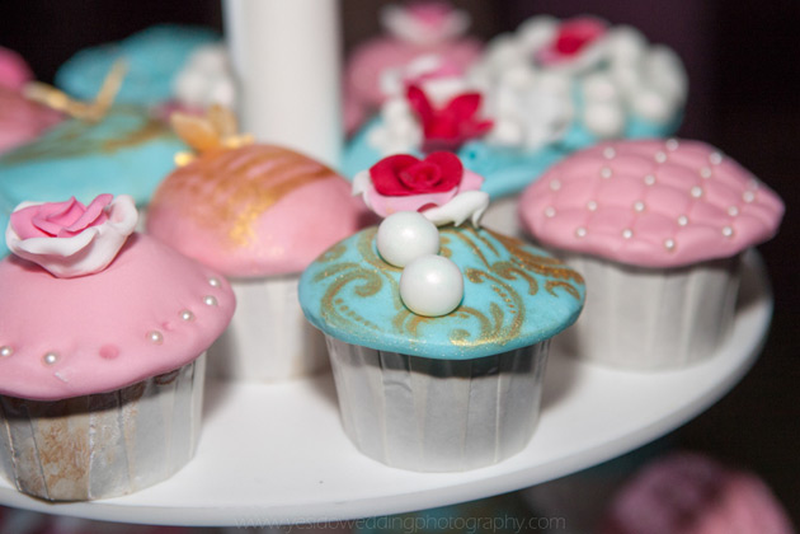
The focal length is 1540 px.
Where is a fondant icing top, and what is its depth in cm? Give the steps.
Pixel: (465, 332)
Opposite edges: (300, 296), (582, 296)
Size in pixels = 582 − 300 = 282 px
Actual size ≈ 6.9 cm
Distance = focal length × actual size / size in pixels = 1540 × 6.9 / 282 = 37.7 cm
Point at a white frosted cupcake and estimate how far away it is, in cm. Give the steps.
Pixel: (437, 321)
Opposite edges: (414, 158), (457, 468)
Size in pixels = √((457 − 414)² + (468 − 158)²) = 313 px
Actual size ≈ 7.8 cm
Distance = focal length × actual size / size in pixels = 1540 × 7.8 / 313 = 38.4 cm
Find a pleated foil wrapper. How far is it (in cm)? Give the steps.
Pixel: (438, 406)
Opposite edges: (339, 403), (537, 408)
Size in pixels = √((537 − 339)² + (408 − 403)²) = 198 px
Actual size ≈ 5.0 cm
Distance = focal length × actual size / size in pixels = 1540 × 5.0 / 198 = 38.9 cm
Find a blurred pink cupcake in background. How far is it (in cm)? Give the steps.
Pixel: (254, 239)
Opposite edges: (219, 107), (290, 376)
Size in pixels = √((290 − 219)² + (376 − 107)²) = 278 px
Actual size ≈ 7.7 cm
Distance = focal length × actual size / size in pixels = 1540 × 7.7 / 278 = 42.7 cm
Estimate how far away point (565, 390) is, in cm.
42.6
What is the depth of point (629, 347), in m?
0.44
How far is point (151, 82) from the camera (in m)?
0.58
